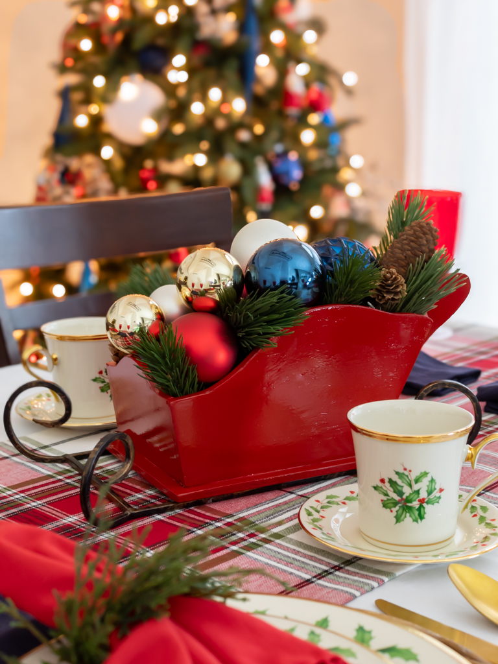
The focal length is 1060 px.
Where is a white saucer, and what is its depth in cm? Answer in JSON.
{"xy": [48, 412], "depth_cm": 94.1}
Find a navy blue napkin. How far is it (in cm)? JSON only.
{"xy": [438, 373], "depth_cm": 100.3}
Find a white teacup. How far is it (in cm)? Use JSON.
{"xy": [76, 364], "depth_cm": 91.6}
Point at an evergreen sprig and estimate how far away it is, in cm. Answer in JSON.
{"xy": [260, 316], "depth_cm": 76.8}
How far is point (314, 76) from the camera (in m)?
2.39
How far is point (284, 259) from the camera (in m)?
0.78
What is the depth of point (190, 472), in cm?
76.4
